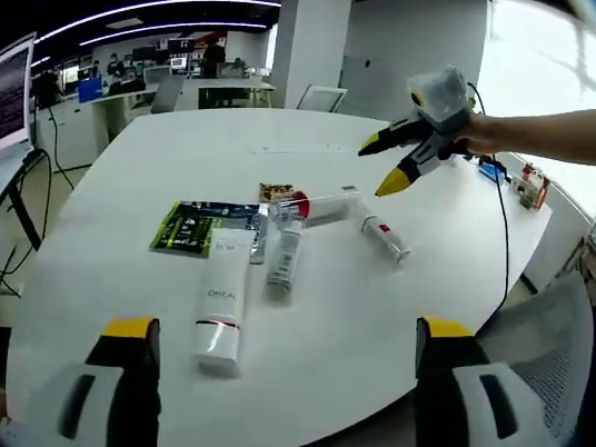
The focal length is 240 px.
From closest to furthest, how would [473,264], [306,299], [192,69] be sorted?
[306,299] < [473,264] < [192,69]

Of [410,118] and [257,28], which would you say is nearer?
[410,118]

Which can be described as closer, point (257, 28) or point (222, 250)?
point (222, 250)

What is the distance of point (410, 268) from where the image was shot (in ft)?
1.052

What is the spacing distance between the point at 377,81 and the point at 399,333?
11.586ft

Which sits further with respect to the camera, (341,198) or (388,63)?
(388,63)

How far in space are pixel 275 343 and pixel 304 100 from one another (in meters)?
1.273

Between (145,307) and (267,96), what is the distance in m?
2.917

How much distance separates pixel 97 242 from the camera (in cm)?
25.3

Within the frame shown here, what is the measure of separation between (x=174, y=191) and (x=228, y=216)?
134mm

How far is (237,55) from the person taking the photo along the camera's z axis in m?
4.679

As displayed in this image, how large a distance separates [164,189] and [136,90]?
7.392 ft

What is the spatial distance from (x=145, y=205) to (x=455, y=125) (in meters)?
0.491

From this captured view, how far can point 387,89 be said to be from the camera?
271.0cm

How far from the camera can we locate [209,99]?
2884mm

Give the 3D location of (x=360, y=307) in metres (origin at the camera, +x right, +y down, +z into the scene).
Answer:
(0.075, 0.099, 0.259)

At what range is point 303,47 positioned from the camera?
225.3 cm

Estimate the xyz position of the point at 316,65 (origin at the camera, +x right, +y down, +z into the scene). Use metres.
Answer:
(0.258, -1.995, 2.478)

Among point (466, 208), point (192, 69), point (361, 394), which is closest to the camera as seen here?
point (361, 394)

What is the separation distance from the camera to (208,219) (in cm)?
33.5

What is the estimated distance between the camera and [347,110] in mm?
3525

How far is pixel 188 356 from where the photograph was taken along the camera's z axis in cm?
17.9

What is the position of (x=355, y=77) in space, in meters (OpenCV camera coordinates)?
(0.949, -2.322, 3.156)
